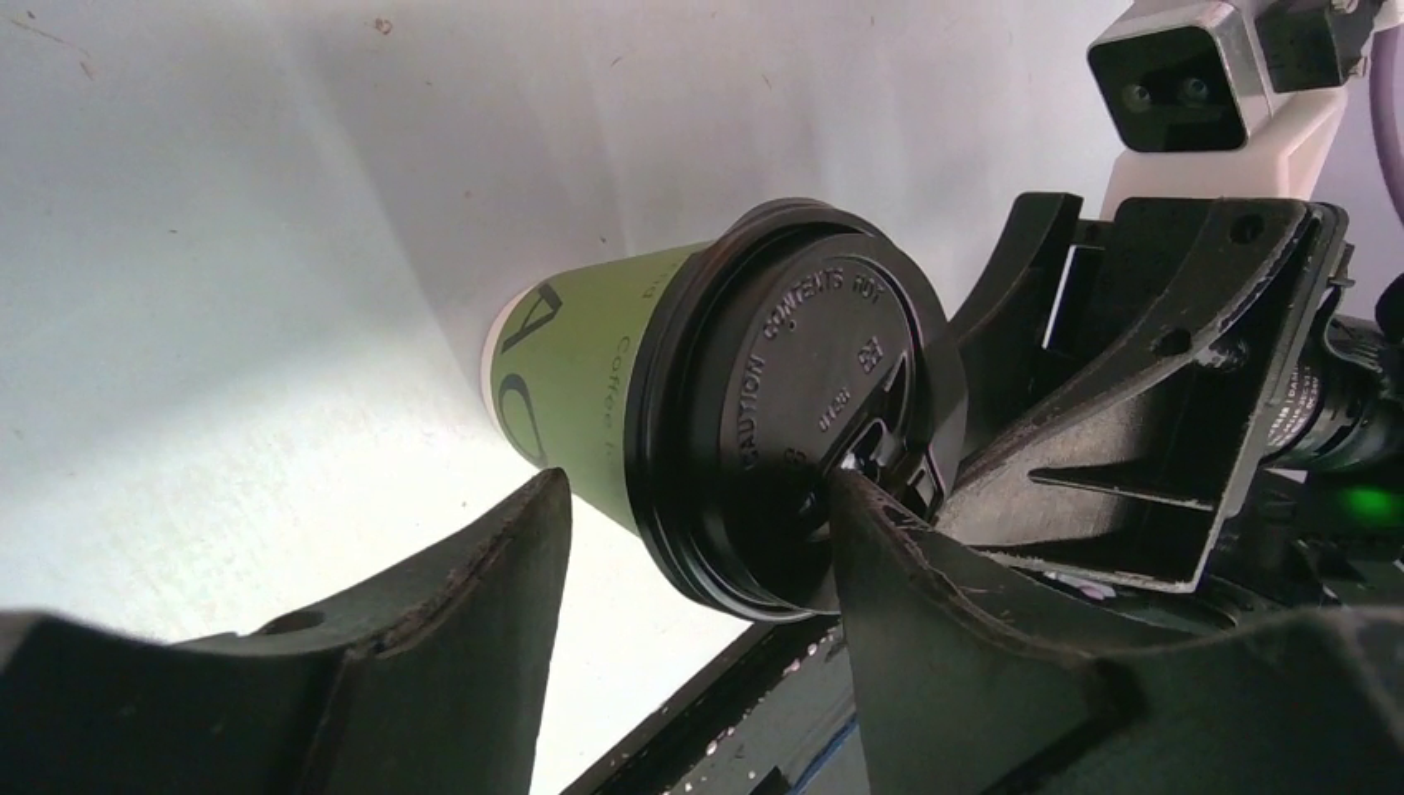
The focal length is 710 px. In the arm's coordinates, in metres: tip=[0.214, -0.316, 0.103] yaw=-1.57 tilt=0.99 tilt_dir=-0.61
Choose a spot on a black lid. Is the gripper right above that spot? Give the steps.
Black lid: at (797, 381)
Going straight down, the gripper lands at: (698, 485)
Error right in the picture ≈ 0.008 m
Error up in the picture ≈ 0.023 m
Picture right, in the arm's axes = (cos(yaw), sin(yaw)) = (cos(-1.57), sin(-1.57)) = (0.001, -1.000)
Picture up, in the arm's axes = (-sin(yaw), cos(yaw)) = (1.000, 0.001)
Move = error right * picture right + error up * picture up = 0.008 * (0.001, -1.000) + 0.023 * (1.000, 0.001) = (0.023, -0.008) m
New position = tip + move = (0.214, -0.316) + (0.023, -0.008) = (0.237, -0.324) m
Distance to move = sqrt(0.023^2 + (-0.008)^2) = 0.024 m
Lined up (within 0.02 m)? 0.024 >= 0.02, so no
